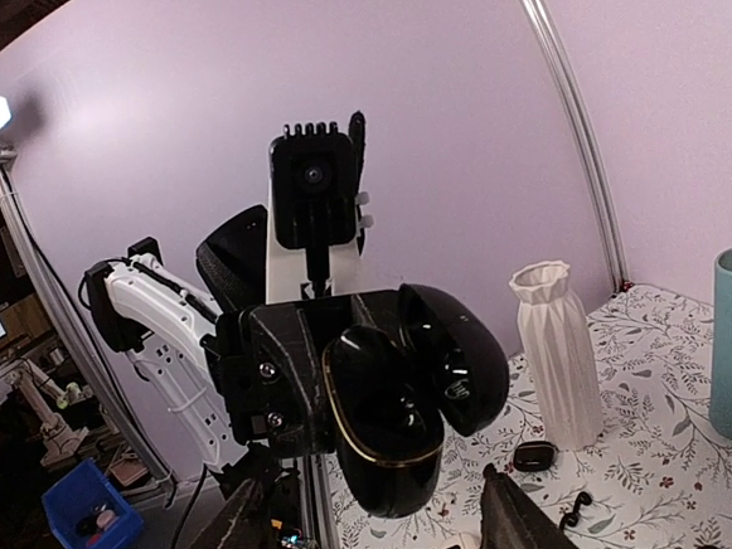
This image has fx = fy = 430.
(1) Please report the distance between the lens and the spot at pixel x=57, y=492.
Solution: 66.4 cm or so.
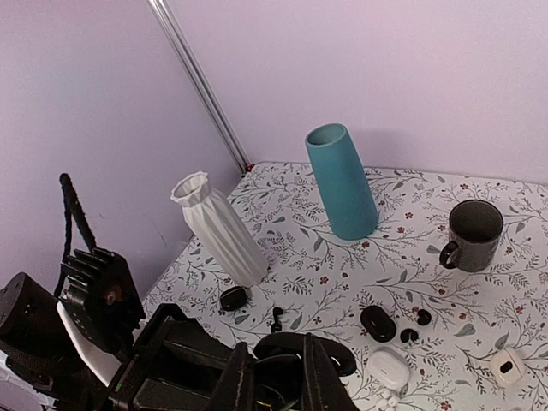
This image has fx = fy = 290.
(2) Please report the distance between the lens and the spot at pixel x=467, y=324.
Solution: 34.4 cm or so.
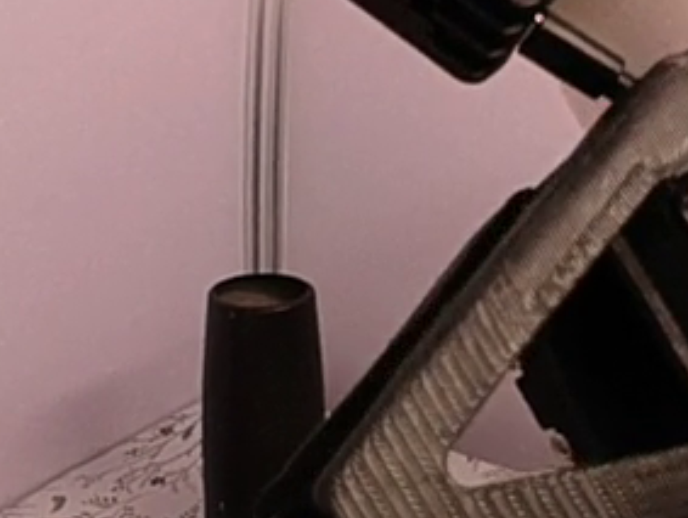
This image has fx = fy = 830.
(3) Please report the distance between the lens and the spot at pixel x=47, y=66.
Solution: 63.5 cm or so.
